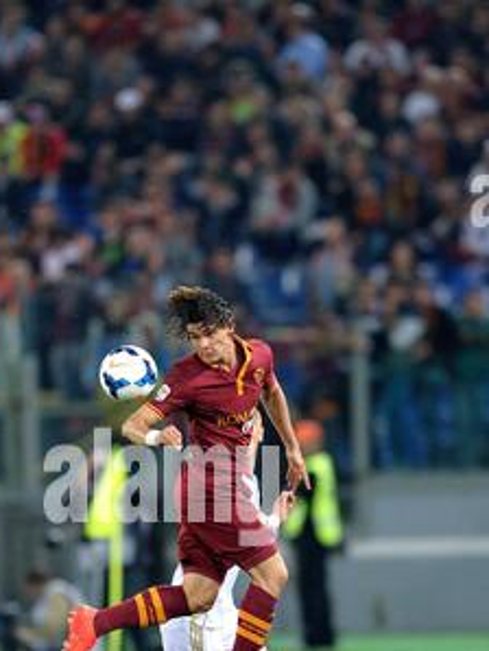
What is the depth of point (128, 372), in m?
13.781
